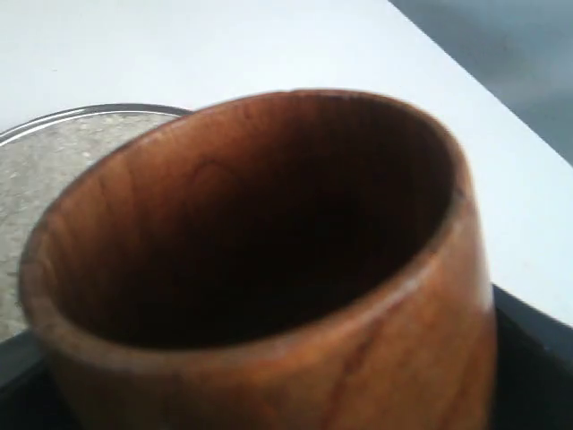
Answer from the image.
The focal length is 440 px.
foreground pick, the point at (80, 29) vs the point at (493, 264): The point at (493, 264).
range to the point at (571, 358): 68 mm.
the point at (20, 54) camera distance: 368 mm.
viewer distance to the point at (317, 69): 435 mm.
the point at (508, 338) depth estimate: 78 mm.
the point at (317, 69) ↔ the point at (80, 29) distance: 220 mm.
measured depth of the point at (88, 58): 381 mm.
